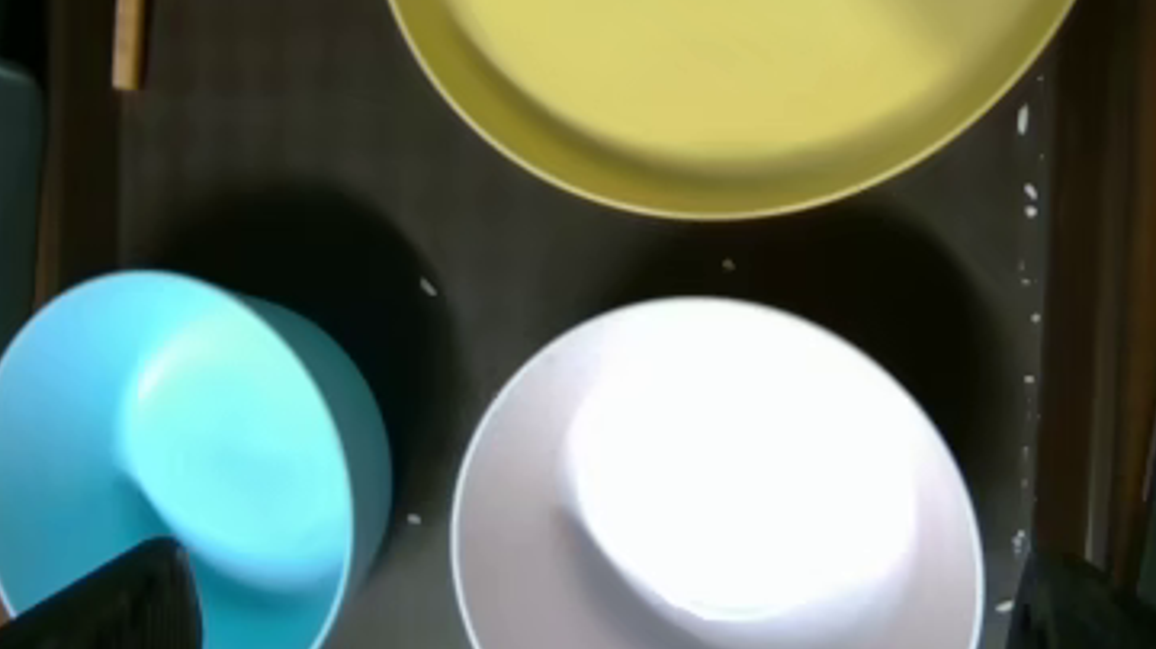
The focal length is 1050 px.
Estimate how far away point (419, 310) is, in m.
0.30
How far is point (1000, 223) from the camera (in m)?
0.26
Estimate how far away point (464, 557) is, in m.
0.26
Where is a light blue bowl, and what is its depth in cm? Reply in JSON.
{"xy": [175, 390], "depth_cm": 31.8}
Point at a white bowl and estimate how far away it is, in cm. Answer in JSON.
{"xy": [717, 560], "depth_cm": 27.3}
